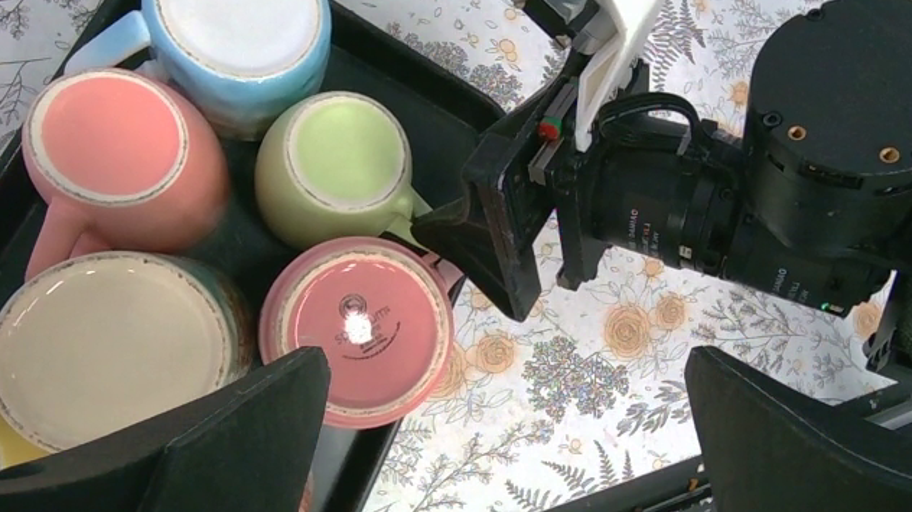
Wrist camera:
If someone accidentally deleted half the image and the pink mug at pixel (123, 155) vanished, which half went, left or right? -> left
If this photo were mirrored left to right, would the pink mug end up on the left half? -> no
